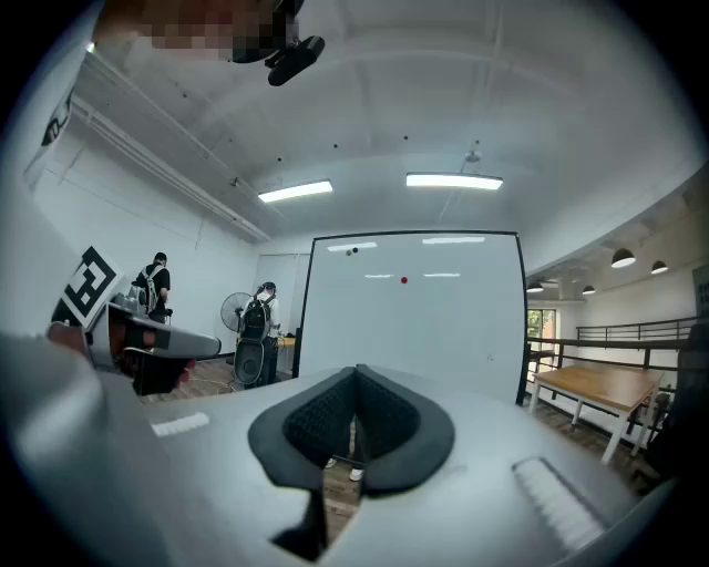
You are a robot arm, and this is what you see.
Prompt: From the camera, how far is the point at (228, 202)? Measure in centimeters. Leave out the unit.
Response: 254.9

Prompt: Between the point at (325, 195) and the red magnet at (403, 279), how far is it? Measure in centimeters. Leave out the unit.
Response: 279.3

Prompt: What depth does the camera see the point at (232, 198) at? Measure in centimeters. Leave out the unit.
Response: 255.5

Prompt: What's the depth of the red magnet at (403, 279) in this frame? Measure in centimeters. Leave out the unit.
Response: 80.6

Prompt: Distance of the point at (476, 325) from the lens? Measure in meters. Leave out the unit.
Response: 0.654

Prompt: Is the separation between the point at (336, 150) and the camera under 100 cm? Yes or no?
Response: no

